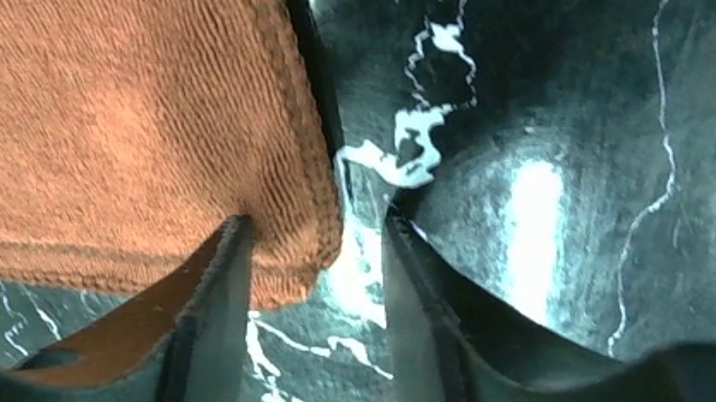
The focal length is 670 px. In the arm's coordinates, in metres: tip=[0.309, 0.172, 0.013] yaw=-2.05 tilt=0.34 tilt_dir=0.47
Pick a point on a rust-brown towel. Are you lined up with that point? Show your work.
Rust-brown towel: pixel (35, 71)
Where the gripper would land: (315, 233)
Offset right in the image ≈ -0.060 m
Offset up in the image ≈ 0.034 m
Image right, in the arm's axes = (cos(yaw), sin(yaw)) = (cos(-2.05), sin(-2.05)) = (-0.461, -0.887)
Image up, in the arm's axes = (-sin(yaw), cos(yaw)) = (0.887, -0.461)
Move = offset right × image right + offset up × image up = -0.060 × (-0.461, -0.887) + 0.034 × (0.887, -0.461) = (0.058, 0.038) m
Target = tip + move = (0.309, 0.172) + (0.058, 0.038) = (0.367, 0.210) m
Length of the move = √(0.058² + 0.038²) = 0.069 m
Lined up (within 0.02 m)? 0.069 ≥ 0.02, so no
